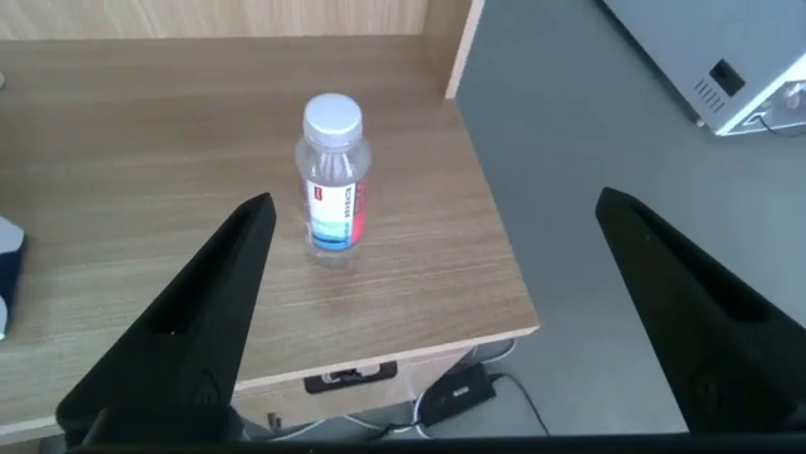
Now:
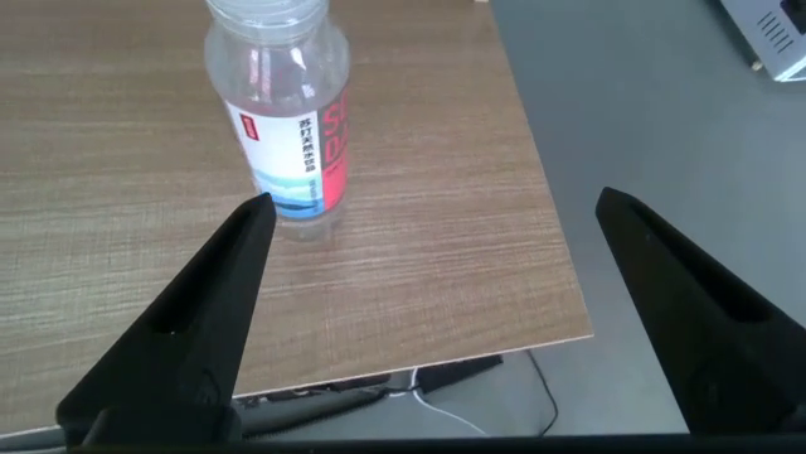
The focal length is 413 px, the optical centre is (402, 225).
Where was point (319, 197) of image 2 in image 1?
[349, 234]
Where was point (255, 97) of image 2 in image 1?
[323, 177]
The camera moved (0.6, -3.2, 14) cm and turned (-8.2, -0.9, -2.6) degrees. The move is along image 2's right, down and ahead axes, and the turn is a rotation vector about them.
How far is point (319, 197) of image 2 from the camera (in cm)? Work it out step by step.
In image 1: (349, 234)
Lens distortion: small
With the camera's turn undone = (349, 234) rotated by (8.2, 0.9, 2.6) degrees = (356, 172)
Parallax in x = 356 − 319 = 37 px
Pixels from centre = 356 − 402 = -46 px
Depth = (focal length × move right − pixels from centre × move ahead) / parallax = (413 × 0.6 − (-46) × 14) / 37 = (247.8 − (-644)) / 37 = 891.8 / 37 = 24.1 cm
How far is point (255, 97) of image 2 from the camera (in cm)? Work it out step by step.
In image 1: (323, 177)
Lens distortion: small
With the camera's turn undone = (323, 177) rotated by (8.2, 0.9, 2.6) degrees = (331, 112)
Parallax in x = 331 − 255 = 76 px
Pixels from centre = 331 − 402 = -71 px
Depth = (focal length × move right − pixels from centre × move ahead) / parallax = (413 × 0.6 − (-71) × 14) / 76 = (247.8 − (-994)) / 76 = 1241.8 / 76 = 16.3 cm
